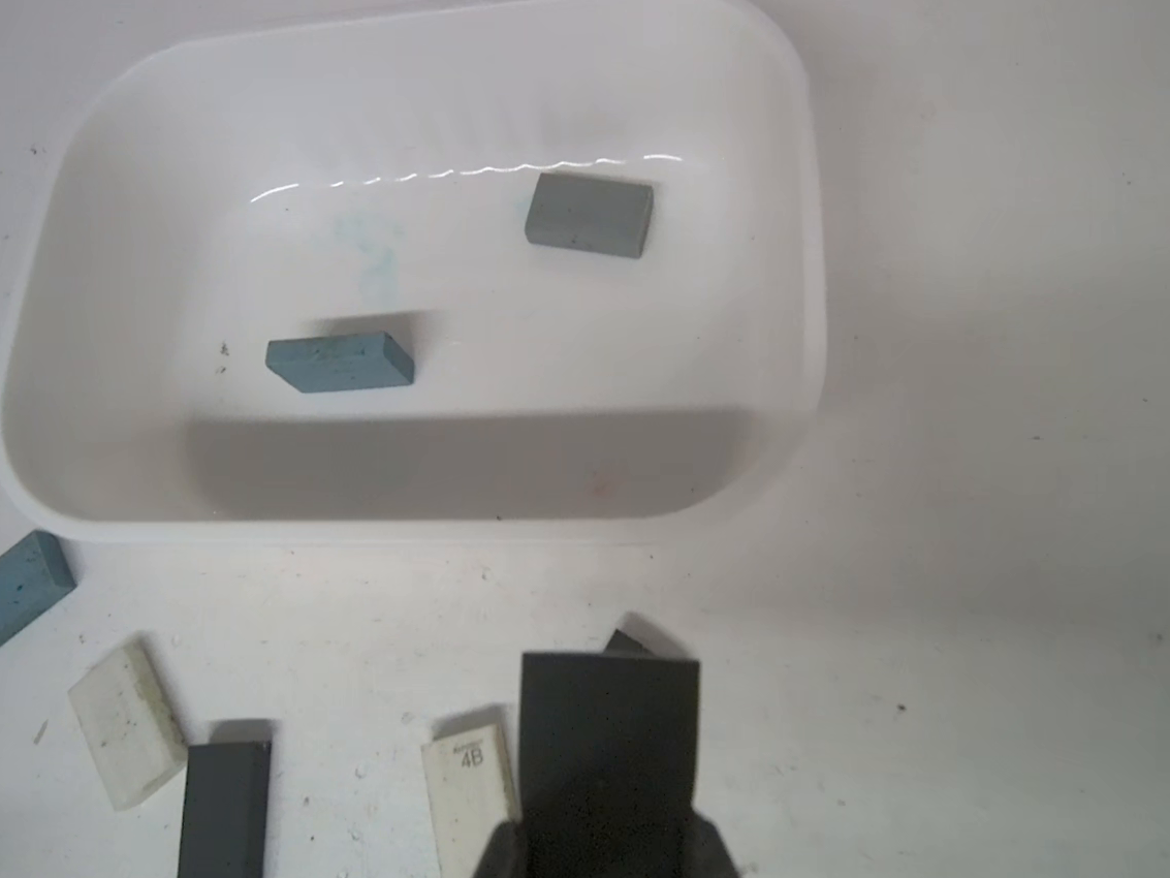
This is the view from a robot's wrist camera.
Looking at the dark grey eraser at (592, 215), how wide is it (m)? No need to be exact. 0.03
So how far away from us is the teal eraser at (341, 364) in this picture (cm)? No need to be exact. 24
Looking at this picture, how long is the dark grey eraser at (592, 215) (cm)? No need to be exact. 5
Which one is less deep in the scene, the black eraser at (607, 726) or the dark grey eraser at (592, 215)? black eraser
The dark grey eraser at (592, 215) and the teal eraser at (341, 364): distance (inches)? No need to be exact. 4
